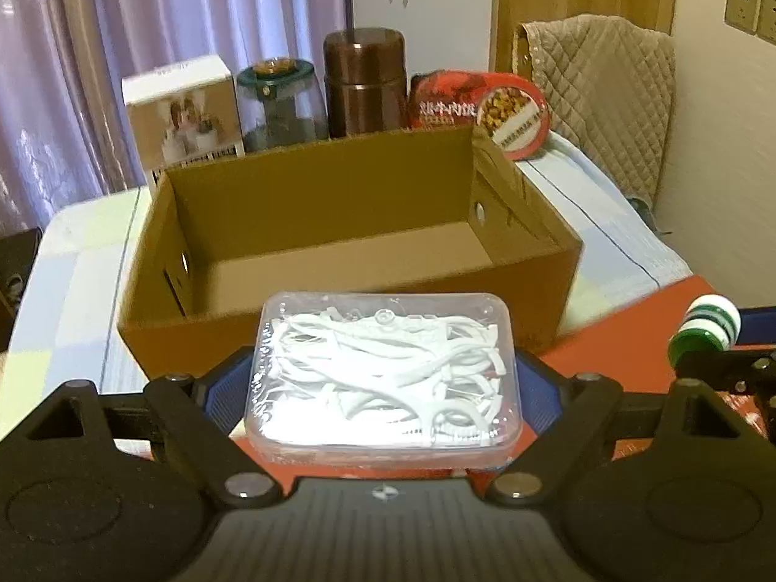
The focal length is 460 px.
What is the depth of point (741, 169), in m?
0.739
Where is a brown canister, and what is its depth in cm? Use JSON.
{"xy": [363, 59], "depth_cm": 54.0}
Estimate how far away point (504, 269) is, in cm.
30.0
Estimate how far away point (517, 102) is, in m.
0.616
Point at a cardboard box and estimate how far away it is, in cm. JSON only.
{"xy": [401, 210], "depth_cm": 51.3}
